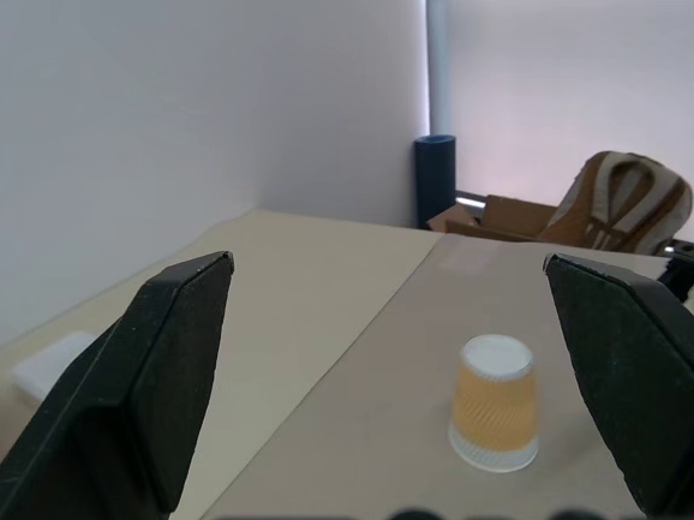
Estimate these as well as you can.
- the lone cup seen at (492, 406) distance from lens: 0.353 metres
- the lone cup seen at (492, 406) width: 0.063 metres
